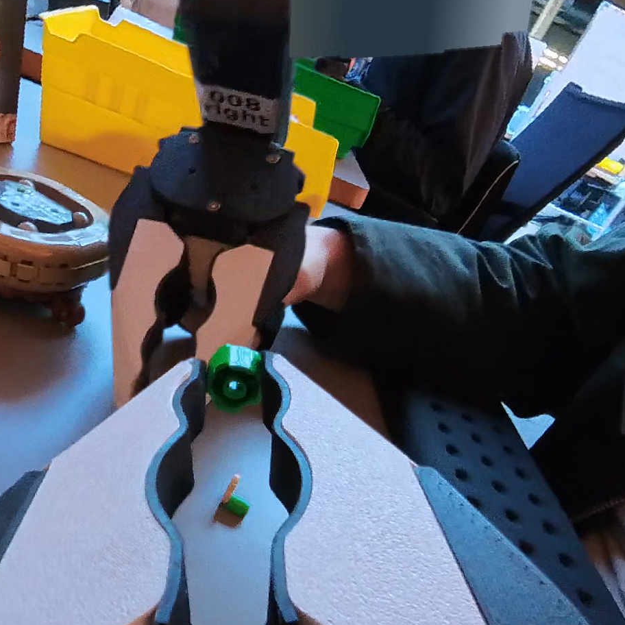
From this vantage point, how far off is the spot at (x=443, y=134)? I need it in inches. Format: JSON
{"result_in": 45.9}

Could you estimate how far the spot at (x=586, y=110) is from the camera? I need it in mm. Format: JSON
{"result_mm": 1365}

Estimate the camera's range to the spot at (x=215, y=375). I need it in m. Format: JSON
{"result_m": 0.145}

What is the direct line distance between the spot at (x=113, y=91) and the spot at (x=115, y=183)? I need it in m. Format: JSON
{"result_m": 0.077}

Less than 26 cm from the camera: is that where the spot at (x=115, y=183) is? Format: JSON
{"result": false}

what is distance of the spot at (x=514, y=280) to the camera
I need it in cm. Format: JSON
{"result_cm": 42.8}

